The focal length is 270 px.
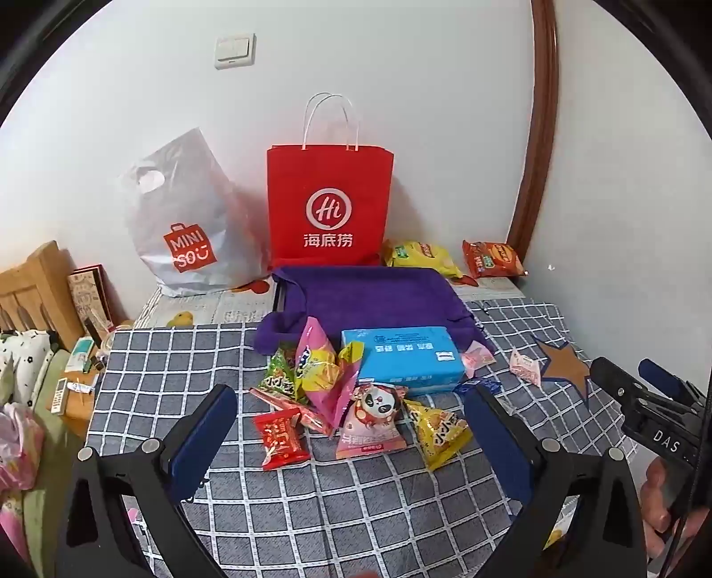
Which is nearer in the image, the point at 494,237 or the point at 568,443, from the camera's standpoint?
the point at 568,443

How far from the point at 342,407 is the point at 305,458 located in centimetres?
7.3

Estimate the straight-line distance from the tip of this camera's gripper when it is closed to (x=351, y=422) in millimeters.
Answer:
178

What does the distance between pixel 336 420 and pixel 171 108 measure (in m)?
0.70

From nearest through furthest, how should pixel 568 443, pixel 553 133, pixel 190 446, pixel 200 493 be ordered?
1. pixel 190 446
2. pixel 200 493
3. pixel 568 443
4. pixel 553 133

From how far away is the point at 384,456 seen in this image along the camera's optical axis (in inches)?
11.13

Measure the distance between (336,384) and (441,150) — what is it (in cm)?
59.8

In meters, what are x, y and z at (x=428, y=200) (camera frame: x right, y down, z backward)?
(0.200, -0.279, -0.644)

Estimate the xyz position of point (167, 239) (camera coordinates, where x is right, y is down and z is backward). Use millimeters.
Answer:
(-343, -131, -416)

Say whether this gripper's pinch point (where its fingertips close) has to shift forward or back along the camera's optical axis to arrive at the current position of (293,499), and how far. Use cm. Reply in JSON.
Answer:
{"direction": "forward", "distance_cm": 10.1}

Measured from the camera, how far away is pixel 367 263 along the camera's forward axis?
1.864 feet

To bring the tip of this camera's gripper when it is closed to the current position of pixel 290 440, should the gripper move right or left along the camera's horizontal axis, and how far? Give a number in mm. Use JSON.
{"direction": "left", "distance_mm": 66}

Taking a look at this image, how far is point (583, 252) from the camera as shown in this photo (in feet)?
1.62

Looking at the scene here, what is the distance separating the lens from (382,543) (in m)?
0.20

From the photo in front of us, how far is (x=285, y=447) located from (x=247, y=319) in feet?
0.85

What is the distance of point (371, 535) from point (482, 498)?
0.14 meters

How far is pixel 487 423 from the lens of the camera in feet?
0.27

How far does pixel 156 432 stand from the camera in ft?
0.86

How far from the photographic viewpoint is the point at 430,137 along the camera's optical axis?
0.54m

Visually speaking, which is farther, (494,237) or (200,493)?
(494,237)

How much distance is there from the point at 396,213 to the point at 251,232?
1.164 ft

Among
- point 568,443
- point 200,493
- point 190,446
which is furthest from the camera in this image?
point 568,443

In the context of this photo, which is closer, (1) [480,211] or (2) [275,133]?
(2) [275,133]

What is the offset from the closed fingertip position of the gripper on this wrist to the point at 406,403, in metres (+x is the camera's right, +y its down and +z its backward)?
(0.063, 0.074, -0.166)

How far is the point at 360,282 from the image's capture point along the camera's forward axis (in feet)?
1.84

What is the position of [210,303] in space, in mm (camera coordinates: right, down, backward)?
(-273, -10, -484)

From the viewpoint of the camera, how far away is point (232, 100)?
16.41 inches
